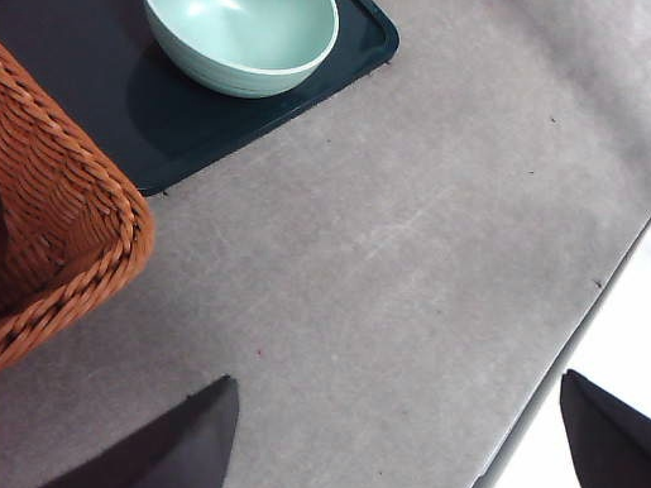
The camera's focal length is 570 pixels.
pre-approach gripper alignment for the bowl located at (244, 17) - left 4.5 inches and up 3.3 inches
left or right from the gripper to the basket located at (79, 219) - left
